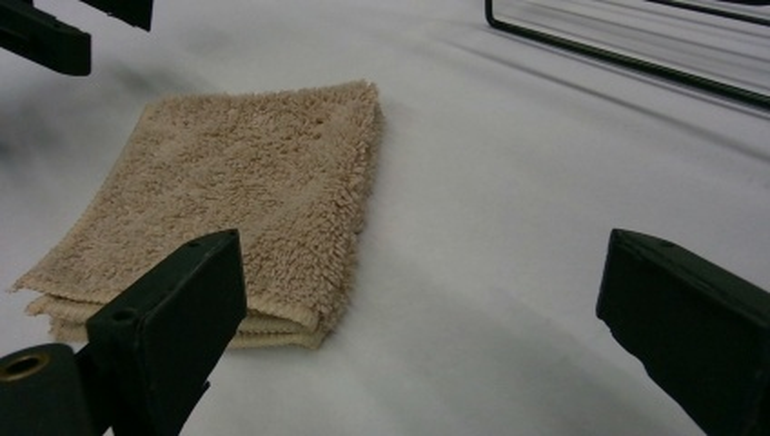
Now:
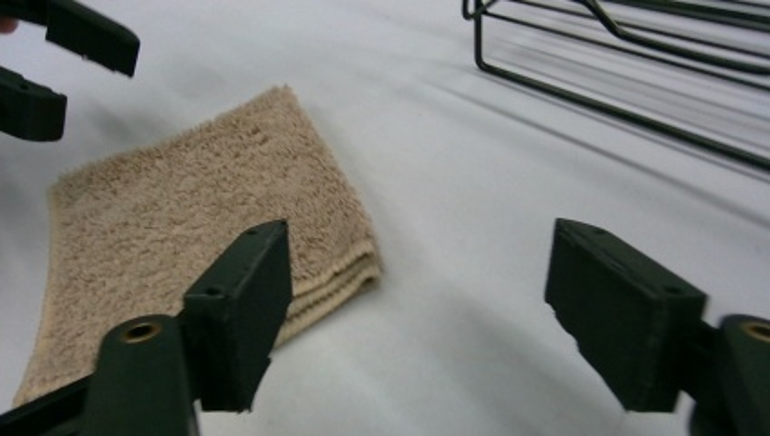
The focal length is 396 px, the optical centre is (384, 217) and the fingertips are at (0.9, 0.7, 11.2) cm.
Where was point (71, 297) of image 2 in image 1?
[104, 210]
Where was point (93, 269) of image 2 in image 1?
[127, 195]
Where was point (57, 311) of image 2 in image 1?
[90, 218]
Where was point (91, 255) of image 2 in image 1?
[133, 182]
